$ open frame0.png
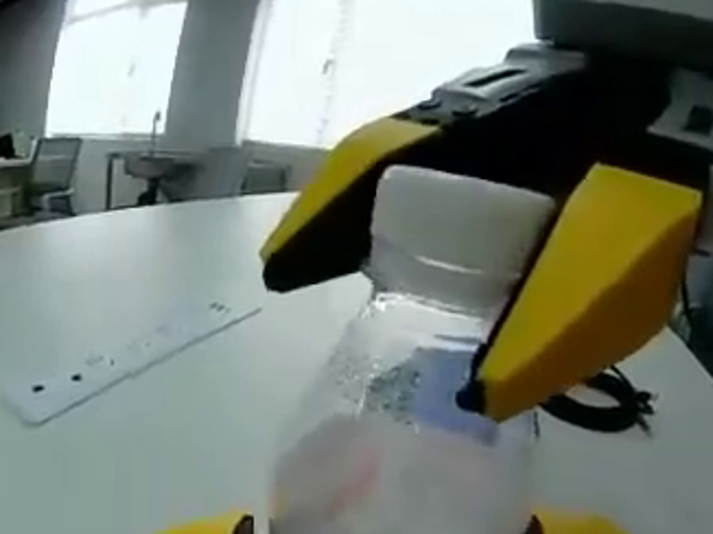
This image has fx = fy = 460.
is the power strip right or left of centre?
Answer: left
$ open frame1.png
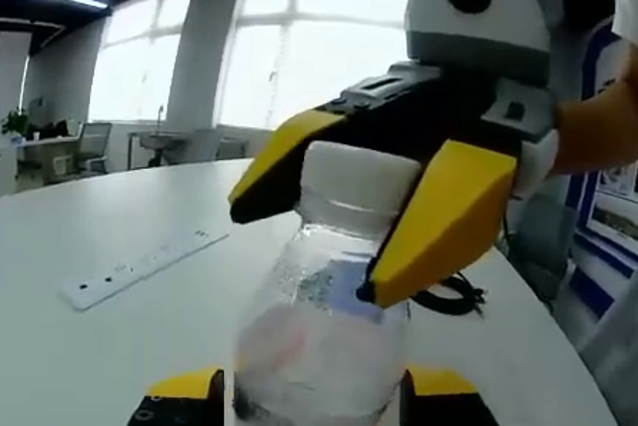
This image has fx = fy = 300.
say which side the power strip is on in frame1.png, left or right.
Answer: left
